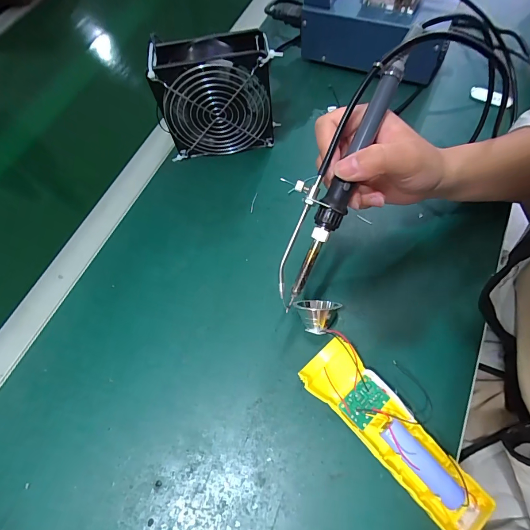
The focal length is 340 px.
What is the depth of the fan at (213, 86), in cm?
38.3
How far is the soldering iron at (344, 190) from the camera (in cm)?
24.1
